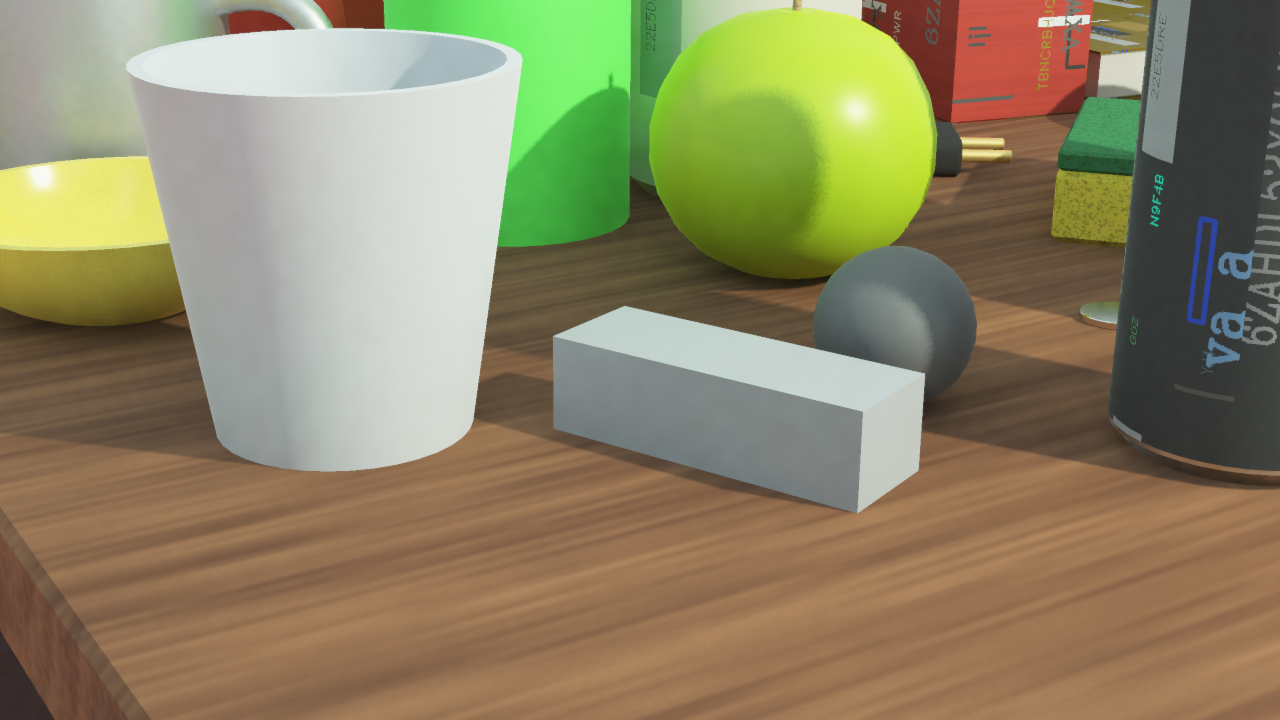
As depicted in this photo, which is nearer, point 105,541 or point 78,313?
point 105,541

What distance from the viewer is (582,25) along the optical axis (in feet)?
1.618

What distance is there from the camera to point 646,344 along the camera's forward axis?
0.363m

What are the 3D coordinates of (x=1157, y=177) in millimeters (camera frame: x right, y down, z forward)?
(101, -36, 342)

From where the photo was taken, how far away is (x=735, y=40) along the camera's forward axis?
0.451 meters

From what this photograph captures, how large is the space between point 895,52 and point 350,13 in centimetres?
21.3

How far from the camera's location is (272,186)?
1.058ft

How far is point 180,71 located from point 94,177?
0.442 feet

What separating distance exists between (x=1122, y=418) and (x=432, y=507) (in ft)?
0.469

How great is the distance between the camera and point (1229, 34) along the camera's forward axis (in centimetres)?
32.2

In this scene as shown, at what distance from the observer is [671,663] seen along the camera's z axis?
28.0 centimetres

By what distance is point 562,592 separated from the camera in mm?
303

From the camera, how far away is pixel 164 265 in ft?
1.351

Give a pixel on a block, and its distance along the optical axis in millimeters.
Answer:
(740,405), 344 millimeters

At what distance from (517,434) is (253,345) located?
0.199 ft

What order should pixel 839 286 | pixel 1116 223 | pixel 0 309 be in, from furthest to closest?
pixel 1116 223 > pixel 0 309 > pixel 839 286

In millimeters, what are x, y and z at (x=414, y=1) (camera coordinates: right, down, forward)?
(-63, -101, 492)

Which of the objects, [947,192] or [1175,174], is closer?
[1175,174]
